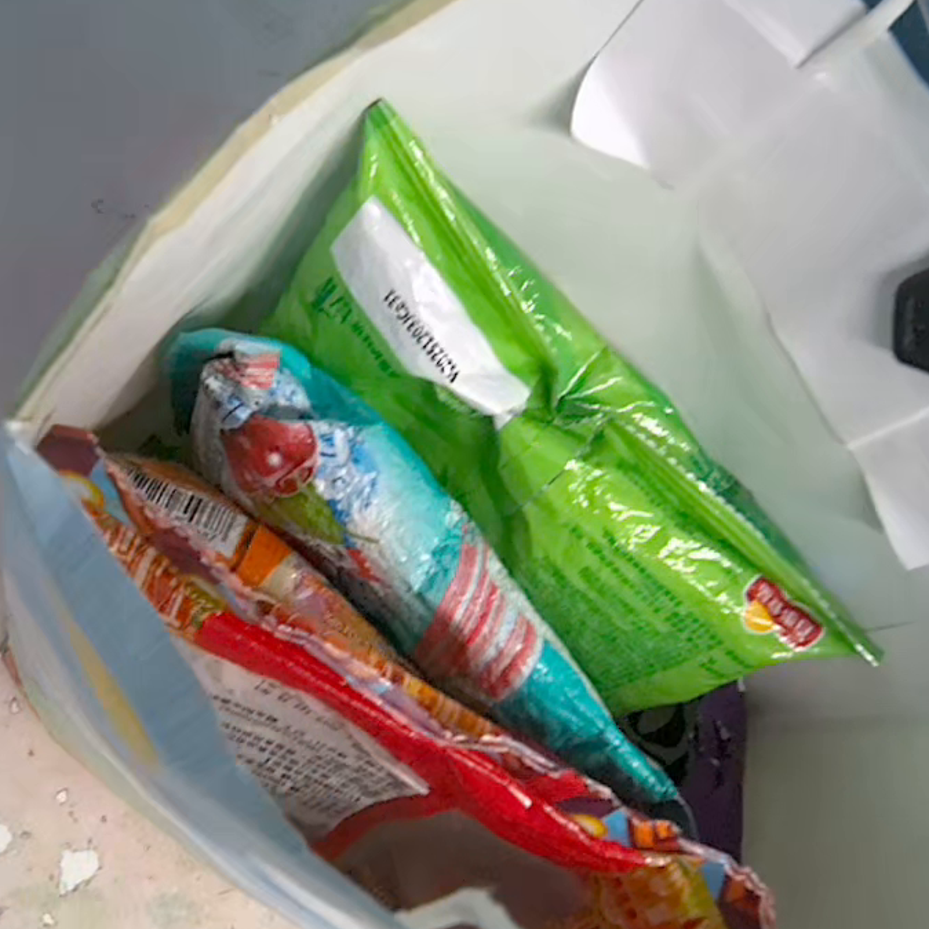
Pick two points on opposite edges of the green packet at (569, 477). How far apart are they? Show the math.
True size ≈ 14.0 cm
Edges: (328, 215), (749, 672)
Size in the image = sqrt((749 - 328)^2 + (672 - 215)^2) = 621 px
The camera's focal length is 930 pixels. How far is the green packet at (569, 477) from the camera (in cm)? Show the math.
Depth = focal length * true size / size in the image = 930 * 14.0 / 621 = 21.0 cm
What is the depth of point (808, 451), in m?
0.207
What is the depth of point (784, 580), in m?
0.209
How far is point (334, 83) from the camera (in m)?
0.158
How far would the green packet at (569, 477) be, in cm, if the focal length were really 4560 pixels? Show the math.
Depth = focal length * true size / size in the image = 4560 * 14.0 / 621 = 102.8 cm
